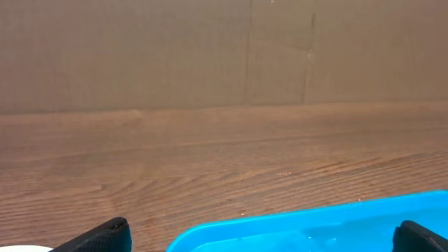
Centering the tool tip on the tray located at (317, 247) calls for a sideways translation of 0.060 m to the right.
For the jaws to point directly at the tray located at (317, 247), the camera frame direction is down.
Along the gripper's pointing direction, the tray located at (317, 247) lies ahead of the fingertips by 0.145 m.
